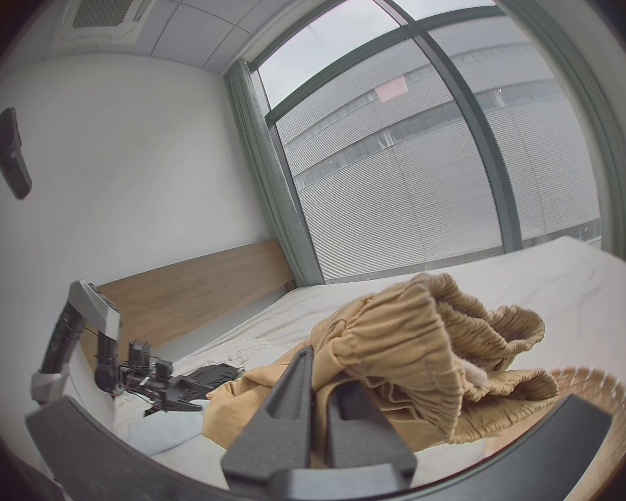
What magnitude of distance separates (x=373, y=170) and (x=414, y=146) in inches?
12.25

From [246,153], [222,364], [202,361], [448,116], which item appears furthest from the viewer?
[246,153]

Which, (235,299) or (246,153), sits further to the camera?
(246,153)

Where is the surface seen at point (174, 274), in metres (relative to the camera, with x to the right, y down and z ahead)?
(-0.783, 0.132, 0.886)

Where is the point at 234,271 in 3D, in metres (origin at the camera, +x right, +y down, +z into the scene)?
(-0.537, 0.139, 1.187)

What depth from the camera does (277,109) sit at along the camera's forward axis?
1.433 meters

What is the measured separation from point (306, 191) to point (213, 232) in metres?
0.798

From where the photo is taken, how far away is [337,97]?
1.165 meters

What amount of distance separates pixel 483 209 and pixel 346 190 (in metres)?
0.918

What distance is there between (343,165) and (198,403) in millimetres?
1494

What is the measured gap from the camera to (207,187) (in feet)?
4.040

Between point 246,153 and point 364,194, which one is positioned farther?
point 246,153

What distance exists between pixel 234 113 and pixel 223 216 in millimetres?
1164

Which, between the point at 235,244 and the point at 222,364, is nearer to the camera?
the point at 222,364

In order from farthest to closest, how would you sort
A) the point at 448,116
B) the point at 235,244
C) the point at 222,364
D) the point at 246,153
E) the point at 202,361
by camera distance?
1. the point at 246,153
2. the point at 235,244
3. the point at 448,116
4. the point at 202,361
5. the point at 222,364

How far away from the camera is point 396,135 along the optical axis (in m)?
1.016

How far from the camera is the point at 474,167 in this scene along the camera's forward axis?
0.798m

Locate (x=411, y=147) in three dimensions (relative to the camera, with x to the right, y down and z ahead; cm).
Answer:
(62.1, -65.8, 98.3)

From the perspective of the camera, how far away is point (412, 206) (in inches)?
41.86

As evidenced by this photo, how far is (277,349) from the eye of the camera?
24.01 inches

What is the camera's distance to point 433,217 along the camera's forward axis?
3.284 feet

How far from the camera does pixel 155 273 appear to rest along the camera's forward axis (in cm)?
80.5

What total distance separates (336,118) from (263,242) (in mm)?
1126
